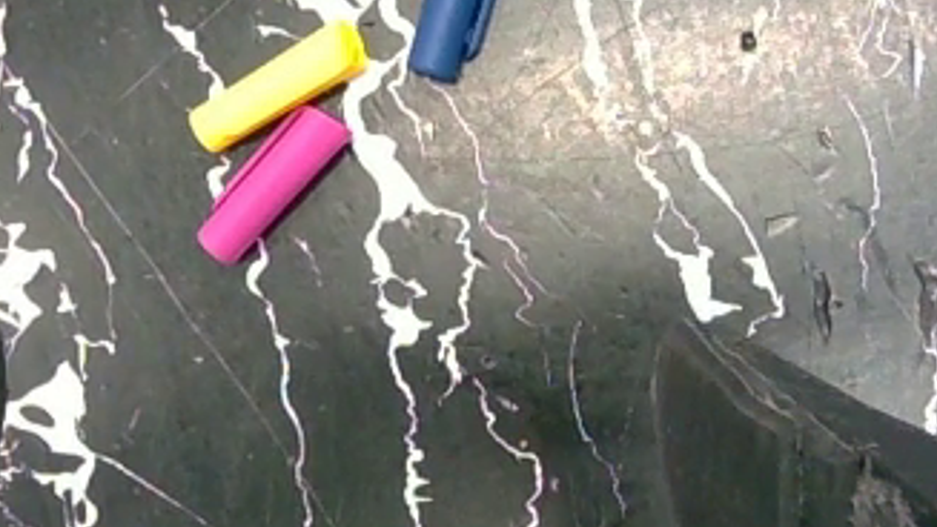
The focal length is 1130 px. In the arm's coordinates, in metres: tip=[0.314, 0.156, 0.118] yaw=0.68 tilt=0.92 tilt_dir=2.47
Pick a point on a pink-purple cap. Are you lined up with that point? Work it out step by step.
Pink-purple cap: pixel (262, 190)
Spot straight below the gripper: (463, 295)
Error right in the image ≈ -0.043 m
Error up in the image ≈ 0.023 m
Image right, in the arm's axes = (cos(yaw), sin(yaw)) = (cos(0.68), sin(0.68)) = (0.778, 0.629)
Image up, in the arm's axes = (-sin(yaw), cos(yaw)) = (-0.629, 0.778)
Move = error right × image right + error up × image up = -0.043 × (0.778, 0.629) + 0.023 × (-0.629, 0.778) = (-0.048, -0.009) m
Goal = tip + move = (0.314, 0.156) + (-0.048, -0.009) = (0.266, 0.147) m
Distance to move = √((-0.048)² + (-0.009)²) = 0.049 m
Lined up (within 0.02 m)? 0.049 ≥ 0.02, so no
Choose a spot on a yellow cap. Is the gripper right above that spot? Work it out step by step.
Yellow cap: pixel (333, 52)
Spot straight below the gripper: (463, 295)
Error right in the image ≈ -0.027 m
Error up in the image ≈ 0.053 m
Image right, in the arm's axes = (cos(yaw), sin(yaw)) = (cos(0.68), sin(0.68)) = (0.778, 0.629)
Image up, in the arm's axes = (-sin(yaw), cos(yaw)) = (-0.629, 0.778)
Move = error right × image right + error up × image up = -0.027 × (0.778, 0.629) + 0.053 × (-0.629, 0.778) = (-0.054, 0.024) m
Goal = tip + move = (0.314, 0.156) + (-0.054, 0.024) = (0.260, 0.180) m
Distance to move = √((-0.054)² + 0.024²) = 0.059 m
Lined up (within 0.02 m)? 0.059 ≥ 0.02, so no
